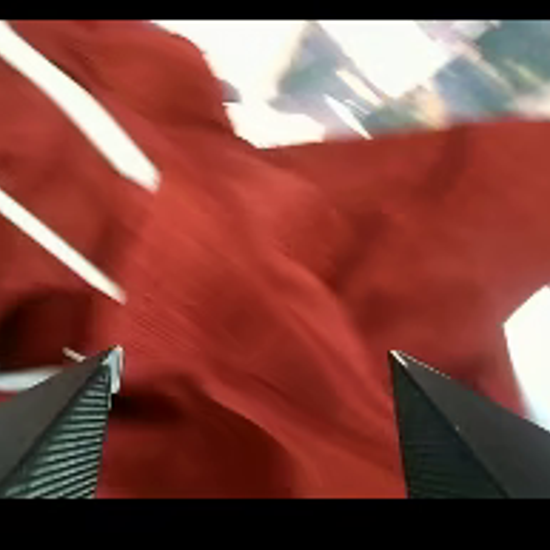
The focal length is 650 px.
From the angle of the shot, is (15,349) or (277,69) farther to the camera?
(277,69)

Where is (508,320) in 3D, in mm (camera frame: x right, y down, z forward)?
(156, 31, 443)

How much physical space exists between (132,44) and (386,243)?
231mm

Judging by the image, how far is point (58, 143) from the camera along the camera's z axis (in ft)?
1.198

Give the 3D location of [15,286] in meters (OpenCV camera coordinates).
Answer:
(-0.132, 0.006, 0.328)

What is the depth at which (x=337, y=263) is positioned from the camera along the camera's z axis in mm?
443

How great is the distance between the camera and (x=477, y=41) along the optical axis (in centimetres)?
51.2

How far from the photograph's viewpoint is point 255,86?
0.492 meters

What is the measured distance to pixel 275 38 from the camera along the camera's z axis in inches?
19.69

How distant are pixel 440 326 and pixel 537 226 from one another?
0.098 m

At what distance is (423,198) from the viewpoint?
0.465 meters

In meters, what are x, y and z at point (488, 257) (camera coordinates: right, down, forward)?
(0.146, -0.012, 0.453)

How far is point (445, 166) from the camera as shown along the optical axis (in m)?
0.472

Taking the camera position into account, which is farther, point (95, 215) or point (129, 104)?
point (129, 104)

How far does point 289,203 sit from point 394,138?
0.112 meters

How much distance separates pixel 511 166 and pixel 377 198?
0.318ft

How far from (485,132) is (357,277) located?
0.143m

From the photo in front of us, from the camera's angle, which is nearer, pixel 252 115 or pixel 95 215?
pixel 95 215

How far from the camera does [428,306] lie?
1.462 feet

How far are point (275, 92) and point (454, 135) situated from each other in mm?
134

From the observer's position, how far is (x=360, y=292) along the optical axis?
444 millimetres
